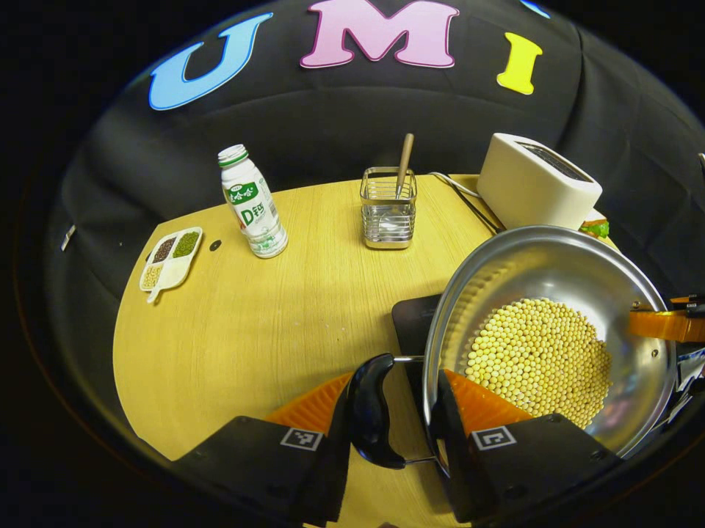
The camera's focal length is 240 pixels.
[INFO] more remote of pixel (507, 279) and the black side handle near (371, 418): Pixel (507, 279)
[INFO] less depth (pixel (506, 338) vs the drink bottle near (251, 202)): Pixel (506, 338)
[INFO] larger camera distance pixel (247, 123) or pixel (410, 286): Pixel (247, 123)
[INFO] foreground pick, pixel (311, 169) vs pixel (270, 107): Pixel (270, 107)
